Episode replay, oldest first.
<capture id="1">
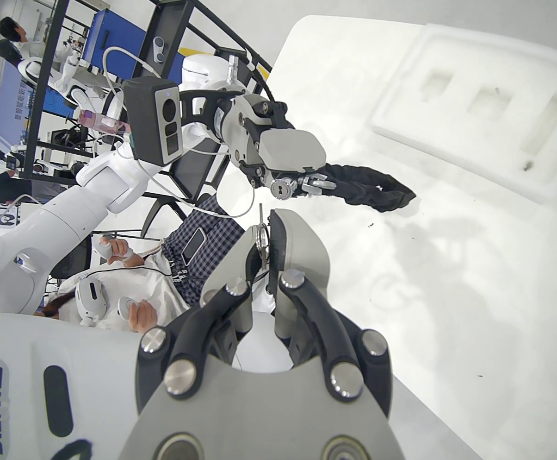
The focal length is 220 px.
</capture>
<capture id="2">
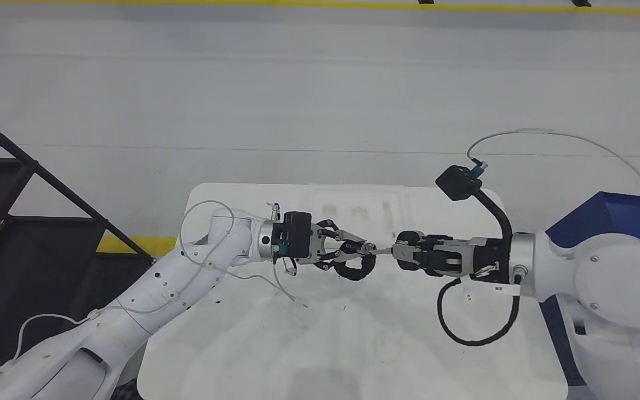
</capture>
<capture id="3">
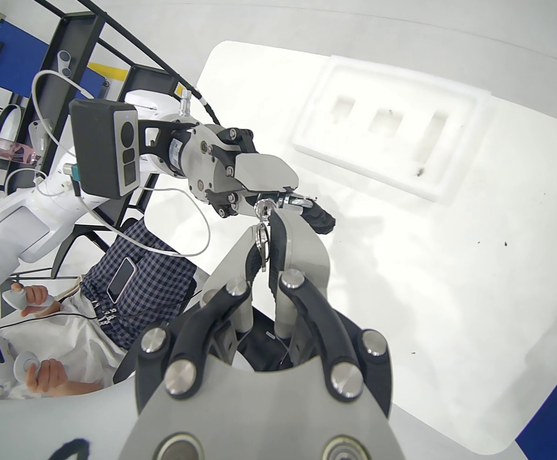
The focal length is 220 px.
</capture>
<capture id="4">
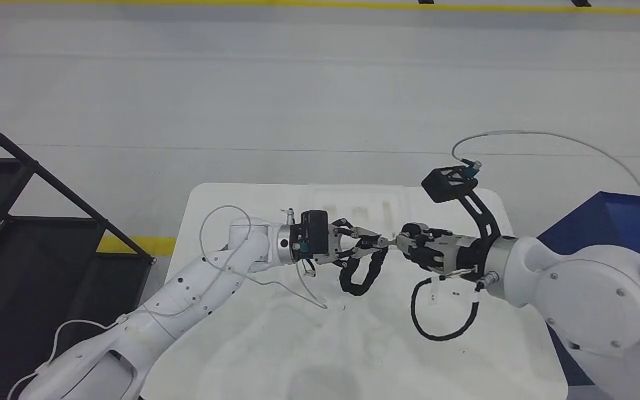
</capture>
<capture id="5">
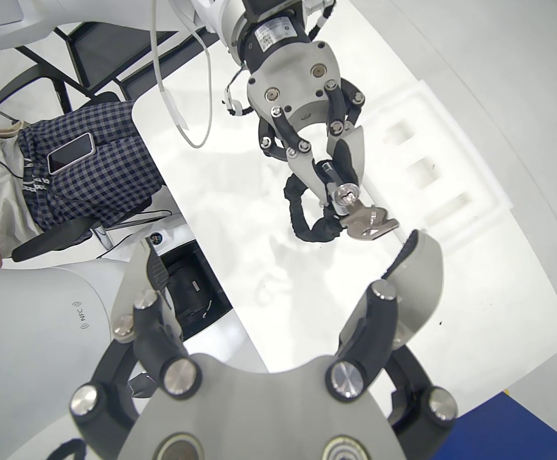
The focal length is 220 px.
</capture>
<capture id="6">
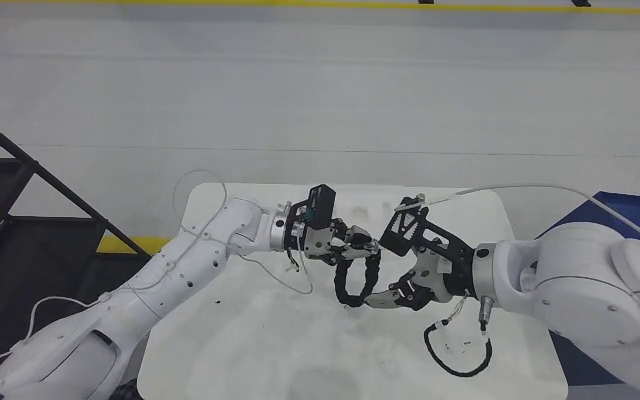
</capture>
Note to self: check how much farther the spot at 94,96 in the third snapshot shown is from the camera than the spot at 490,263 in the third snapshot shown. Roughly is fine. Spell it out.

One hundred twenty-seven centimetres.

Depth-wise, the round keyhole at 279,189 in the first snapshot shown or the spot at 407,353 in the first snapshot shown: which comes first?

The round keyhole at 279,189 in the first snapshot shown.

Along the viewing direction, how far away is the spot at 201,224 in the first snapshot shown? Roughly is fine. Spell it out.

Eighty-seven centimetres.

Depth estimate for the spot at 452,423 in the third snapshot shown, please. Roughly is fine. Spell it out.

Thirty-eight centimetres.

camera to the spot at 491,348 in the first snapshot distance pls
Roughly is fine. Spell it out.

Thirty-four centimetres.

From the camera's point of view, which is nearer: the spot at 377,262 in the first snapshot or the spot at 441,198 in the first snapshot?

The spot at 441,198 in the first snapshot.

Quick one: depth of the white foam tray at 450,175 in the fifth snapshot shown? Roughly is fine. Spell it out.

Forty-two centimetres.

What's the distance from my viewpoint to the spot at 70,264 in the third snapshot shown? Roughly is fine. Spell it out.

One hundred eighty-six centimetres.

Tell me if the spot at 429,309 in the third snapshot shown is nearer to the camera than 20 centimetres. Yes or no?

No.

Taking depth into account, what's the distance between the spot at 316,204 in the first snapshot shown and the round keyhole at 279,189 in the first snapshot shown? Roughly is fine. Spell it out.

Thirty-seven centimetres.

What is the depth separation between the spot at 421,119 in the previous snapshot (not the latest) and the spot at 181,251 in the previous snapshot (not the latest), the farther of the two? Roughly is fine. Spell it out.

Thirty-four centimetres.

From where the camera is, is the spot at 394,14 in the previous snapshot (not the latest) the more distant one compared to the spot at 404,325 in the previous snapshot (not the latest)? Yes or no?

Yes.

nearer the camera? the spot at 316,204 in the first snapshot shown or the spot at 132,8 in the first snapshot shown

The spot at 316,204 in the first snapshot shown.

